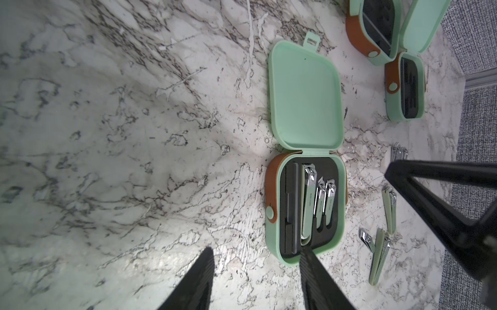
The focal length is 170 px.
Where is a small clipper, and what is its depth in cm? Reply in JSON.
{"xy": [309, 173], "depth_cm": 18.3}
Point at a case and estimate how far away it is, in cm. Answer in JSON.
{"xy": [304, 78], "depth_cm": 19.8}
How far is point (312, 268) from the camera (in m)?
0.076
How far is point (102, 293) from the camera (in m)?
0.114
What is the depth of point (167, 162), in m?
0.131
